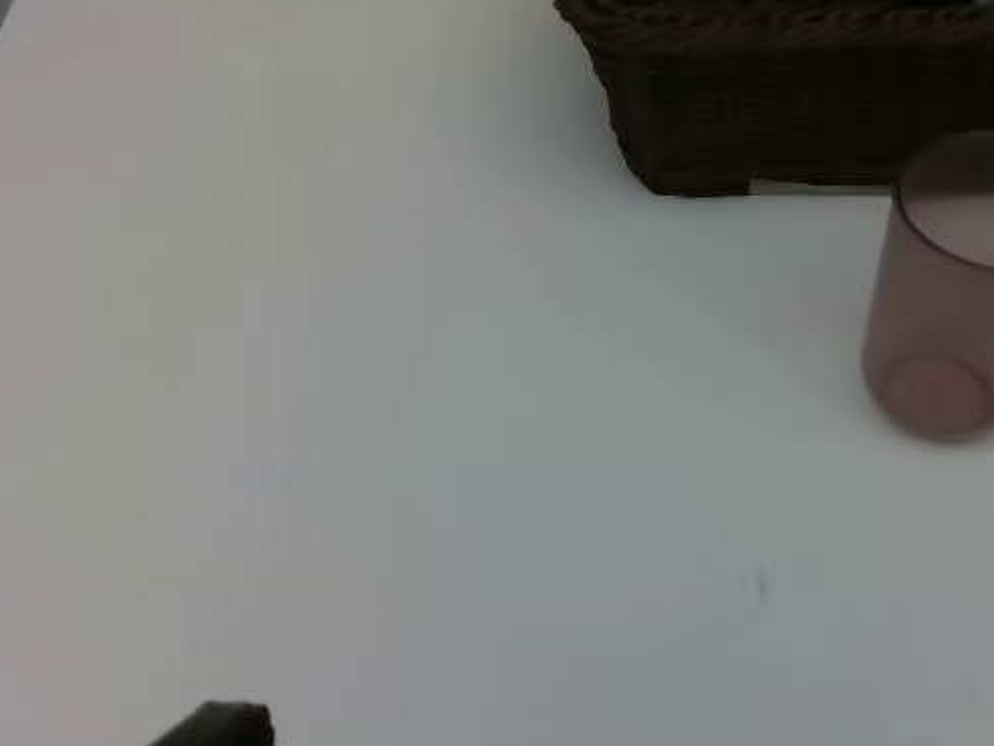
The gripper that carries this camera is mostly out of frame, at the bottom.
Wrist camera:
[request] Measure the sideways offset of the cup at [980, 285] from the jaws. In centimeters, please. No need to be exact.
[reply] right by 10 centimeters
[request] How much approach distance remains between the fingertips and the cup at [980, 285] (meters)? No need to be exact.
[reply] 0.26 meters
